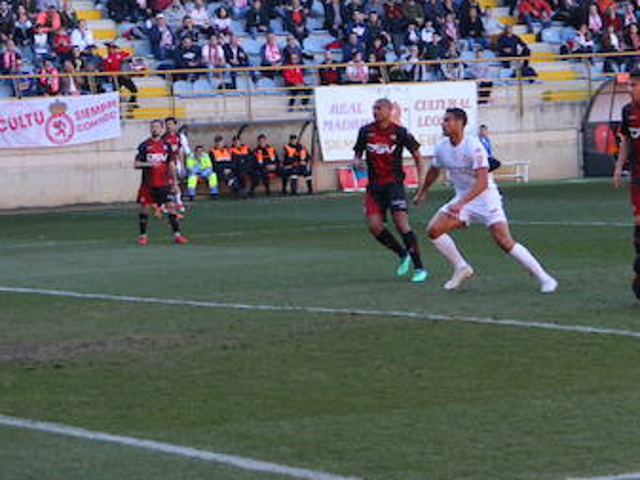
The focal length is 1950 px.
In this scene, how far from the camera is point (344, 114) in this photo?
37.1 m

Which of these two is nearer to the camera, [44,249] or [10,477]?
[10,477]

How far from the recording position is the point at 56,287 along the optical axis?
18765 mm

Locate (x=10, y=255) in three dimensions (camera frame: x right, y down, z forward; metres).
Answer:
(-3.80, 0.19, 23.71)

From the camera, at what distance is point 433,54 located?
131ft

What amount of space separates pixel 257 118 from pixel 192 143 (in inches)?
52.0

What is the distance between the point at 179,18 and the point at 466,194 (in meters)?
22.9

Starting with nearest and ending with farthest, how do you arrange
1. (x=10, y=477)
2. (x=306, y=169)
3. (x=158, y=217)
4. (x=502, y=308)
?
(x=10, y=477)
(x=502, y=308)
(x=158, y=217)
(x=306, y=169)

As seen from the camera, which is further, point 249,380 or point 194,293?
point 194,293

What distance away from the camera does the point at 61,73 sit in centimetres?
3524

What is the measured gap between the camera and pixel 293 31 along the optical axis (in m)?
39.5

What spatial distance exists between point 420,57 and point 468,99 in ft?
7.31

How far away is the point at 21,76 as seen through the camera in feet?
110

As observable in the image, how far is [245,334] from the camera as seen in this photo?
13.9m

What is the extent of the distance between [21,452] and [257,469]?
51.4 inches

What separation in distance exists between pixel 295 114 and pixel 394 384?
26.6 meters

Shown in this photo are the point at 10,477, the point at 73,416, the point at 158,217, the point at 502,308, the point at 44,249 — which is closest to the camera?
the point at 10,477

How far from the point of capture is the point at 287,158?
36756mm

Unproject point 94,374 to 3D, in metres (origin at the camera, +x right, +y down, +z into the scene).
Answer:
(-1.39, 0.83, 11.92)

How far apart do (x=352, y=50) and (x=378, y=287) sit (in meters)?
22.0

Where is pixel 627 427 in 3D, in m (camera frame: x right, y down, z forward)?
(1.43, 0.88, 9.25)

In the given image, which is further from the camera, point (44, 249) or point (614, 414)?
point (44, 249)

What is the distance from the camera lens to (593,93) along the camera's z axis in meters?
39.6
